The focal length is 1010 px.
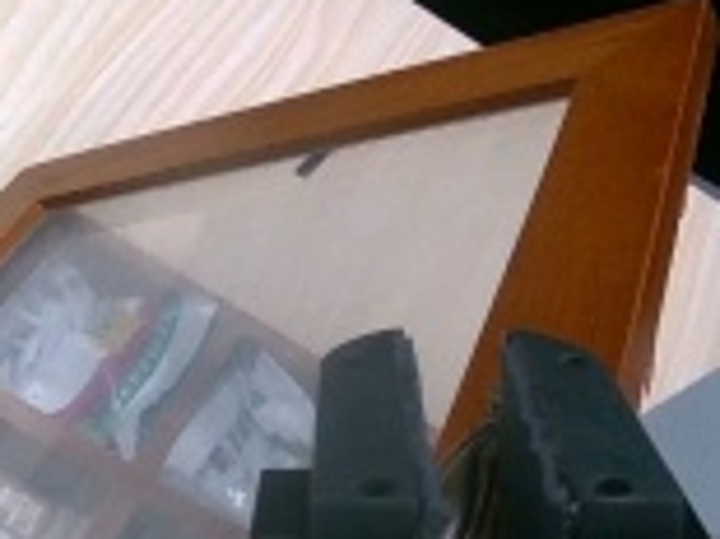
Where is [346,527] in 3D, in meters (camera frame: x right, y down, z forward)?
(-0.001, 0.020, 0.078)

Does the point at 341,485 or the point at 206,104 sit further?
the point at 206,104

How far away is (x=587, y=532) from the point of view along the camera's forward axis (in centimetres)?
7.6

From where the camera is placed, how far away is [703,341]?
1.574 feet

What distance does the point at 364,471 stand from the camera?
8.3 cm

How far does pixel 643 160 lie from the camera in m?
0.175

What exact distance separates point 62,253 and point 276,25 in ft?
0.791

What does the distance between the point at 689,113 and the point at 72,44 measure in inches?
11.83

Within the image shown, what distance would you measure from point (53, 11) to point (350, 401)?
36.9cm

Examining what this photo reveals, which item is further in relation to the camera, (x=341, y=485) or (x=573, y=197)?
(x=573, y=197)

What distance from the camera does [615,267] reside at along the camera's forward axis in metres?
0.158

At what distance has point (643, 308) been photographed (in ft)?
0.480

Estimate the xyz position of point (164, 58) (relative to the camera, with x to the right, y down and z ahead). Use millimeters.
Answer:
(-82, -89, 435)

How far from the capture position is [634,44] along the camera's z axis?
203 millimetres

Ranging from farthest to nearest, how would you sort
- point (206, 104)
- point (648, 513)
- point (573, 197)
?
point (206, 104), point (573, 197), point (648, 513)

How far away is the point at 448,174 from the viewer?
0.677 ft

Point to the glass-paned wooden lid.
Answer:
(620, 202)

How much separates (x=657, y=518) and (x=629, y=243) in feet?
0.298
